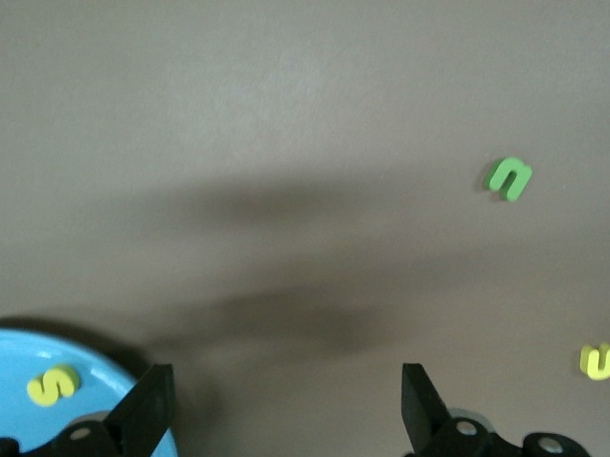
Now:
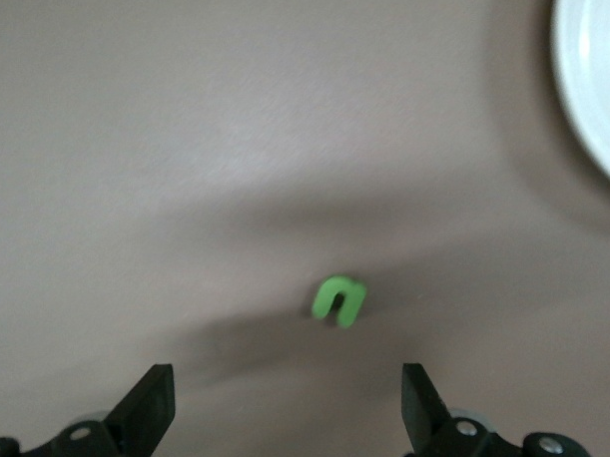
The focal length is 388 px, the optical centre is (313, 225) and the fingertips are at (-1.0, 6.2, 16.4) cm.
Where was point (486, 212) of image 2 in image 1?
out of view
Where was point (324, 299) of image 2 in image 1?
[499, 175]
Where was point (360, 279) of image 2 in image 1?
[525, 164]
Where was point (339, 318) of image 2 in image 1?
[508, 192]
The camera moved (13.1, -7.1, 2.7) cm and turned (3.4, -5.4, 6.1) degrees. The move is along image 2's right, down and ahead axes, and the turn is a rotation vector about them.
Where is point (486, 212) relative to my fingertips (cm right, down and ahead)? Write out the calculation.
In image 1: out of view, so can't triangulate
Estimated depth ≈ 20.7 cm
Right of the camera = (x - centre x) · depth / focal length = (486 - 313) · 20.7 / 388 = 9.2 cm
Down from the camera = (y - centre y) · depth / focal length = (212 - 225) · 20.7 / 388 = -0.7 cm
Offset = (right, down, depth) - fingertips = (9.2, -0.7, 20.7) - (-1.0, 6.2, 16.4) = (10.2, -6.9, 4.3) cm
Between the fingers? no
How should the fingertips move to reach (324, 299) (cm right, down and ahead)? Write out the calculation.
In image 1: (499, 175)
Lens distortion: small
With the camera's turn undone = (499, 175) rotated by (-3.4, 5.4, -6.1) degrees = (539, 174)
Parallax in x = 539 - 324 = 215 px
Pixels from centre = 539 - 313 = 226 px
Depth = (focal length · move right - pixels from centre · move ahead) / parallax = (388 · 13.1 - 226 · 2.7) / 215 = (5082.8 - 610.2) / 215 = 4472.6 / 215 = 20.8 cm
Right of the camera = (x - centre x) · depth / focal length = (324 - 313) · 20.8 / 388 = 0.6 cm
Down from the camera = (y - centre y) · depth / focal length = (299 - 225) · 20.8 / 388 = 4.0 cm
Offset = (right, down, depth) - fingertips = (0.6, 4.0, 20.8) - (-1.0, 6.2, 16.4) = (1.6, -2.2, 4.4) cm
Between the fingers? no
